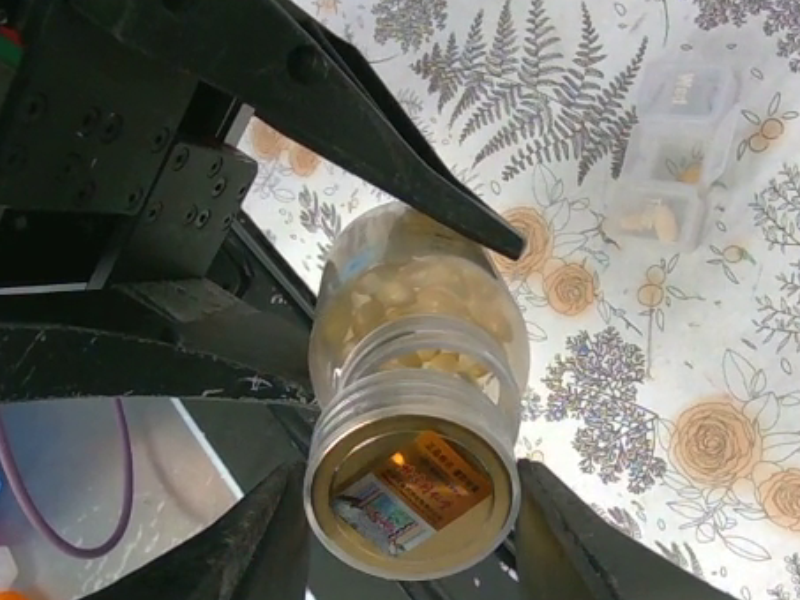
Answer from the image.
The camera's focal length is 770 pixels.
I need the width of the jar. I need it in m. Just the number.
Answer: 0.048
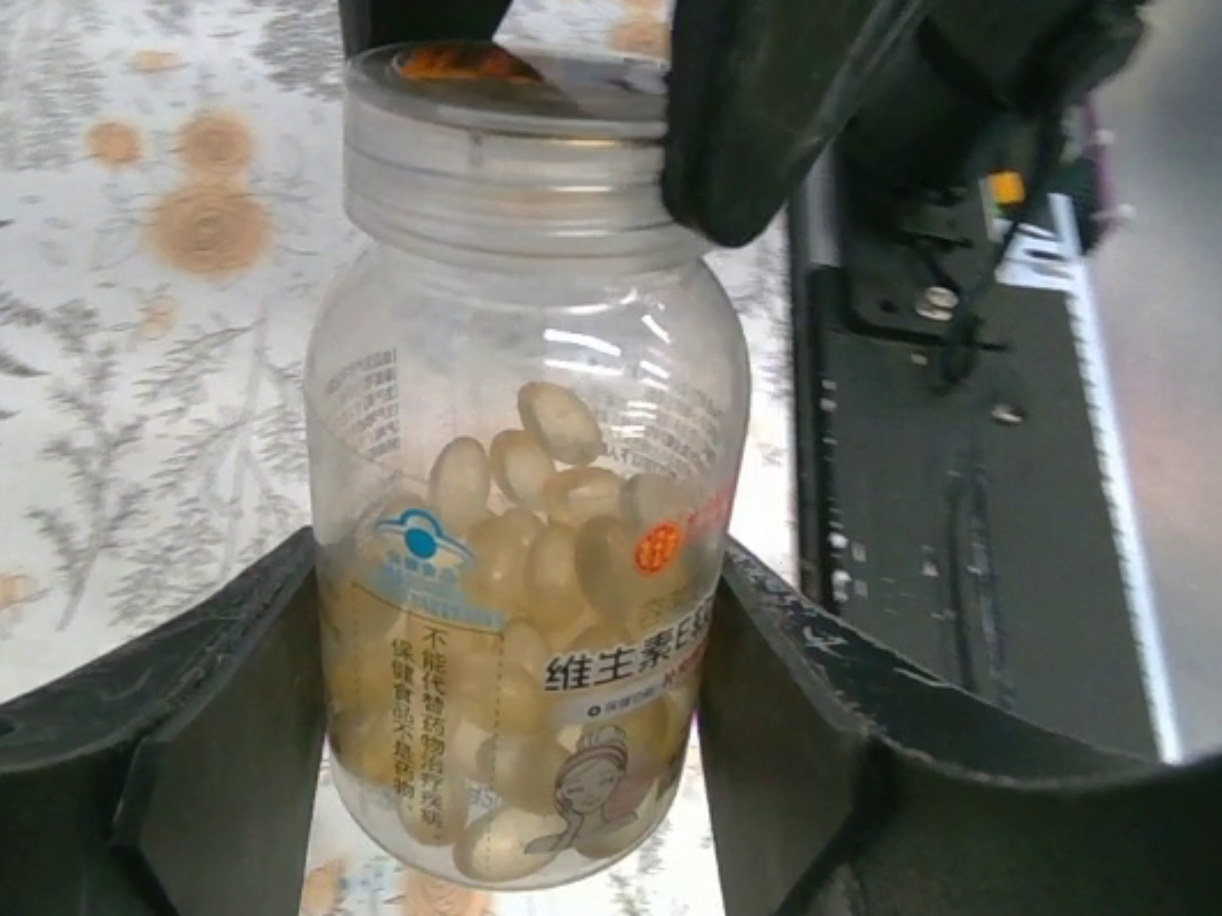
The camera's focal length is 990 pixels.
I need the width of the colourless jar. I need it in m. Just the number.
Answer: 0.046
